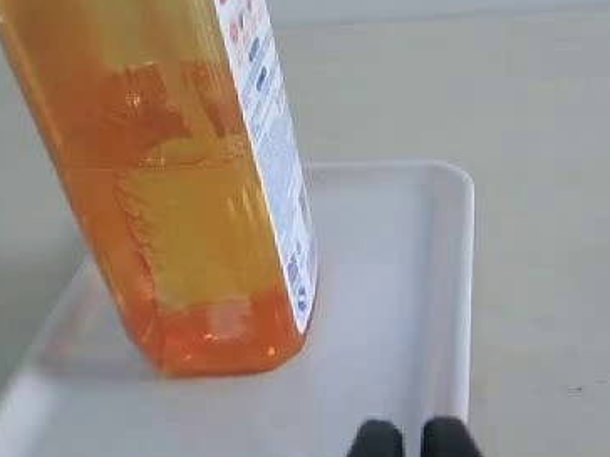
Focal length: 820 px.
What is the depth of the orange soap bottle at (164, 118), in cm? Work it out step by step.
Real span ≈ 9.4 cm
Edges: (46, 145), (283, 93)
Apparent span = √((283 − 46)² + (145 − 93)²) = 243 px
Depth = focal length × real span / apparent span = 820 × 9.4 / 243 = 31.7 cm
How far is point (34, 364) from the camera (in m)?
0.375
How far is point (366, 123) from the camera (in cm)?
53.4
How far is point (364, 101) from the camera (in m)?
0.557
